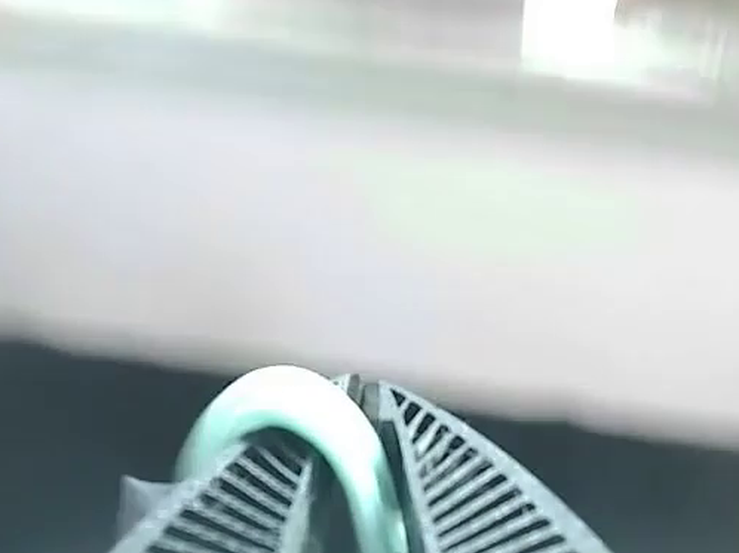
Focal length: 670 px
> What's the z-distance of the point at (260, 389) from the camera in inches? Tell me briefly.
In camera coordinates, the point at (260, 389) has a depth of 4.7 in.
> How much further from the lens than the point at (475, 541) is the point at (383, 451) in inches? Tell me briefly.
The front-to-back separation from the point at (475, 541) back to the point at (383, 451) is 1.1 in.
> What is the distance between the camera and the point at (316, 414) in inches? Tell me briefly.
The distance from the camera to the point at (316, 414) is 4.4 in.
